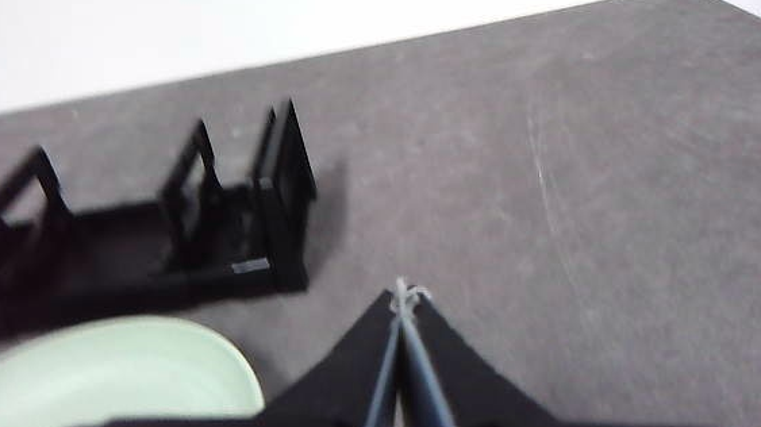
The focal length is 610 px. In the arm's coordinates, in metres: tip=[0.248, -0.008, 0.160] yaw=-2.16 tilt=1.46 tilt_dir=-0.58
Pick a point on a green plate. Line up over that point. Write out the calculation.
Green plate: at (135, 366)
Spot straight below the gripper: below the image
Gap right in the image ≈ -0.170 m
Gap up in the image ≈ 0.146 m
Image right, in the arm's axes = (cos(yaw), sin(yaw)) = (cos(-2.16), sin(-2.16)) = (-0.556, -0.831)
Image up, in the arm's axes = (-sin(yaw), cos(yaw)) = (0.831, -0.556)
Move = gap right × image right + gap up × image up = -0.170 × (-0.556, -0.831) + 0.146 × (0.831, -0.556) = (0.216, 0.060) m
Target = tip + move = (0.248, -0.008) + (0.216, 0.060) = (0.464, 0.052) m
Distance to move = √(0.216² + 0.060²) = 0.224 m
Lined up before the move (within 0.02 m)? 0.224 ≥ 0.02, so no
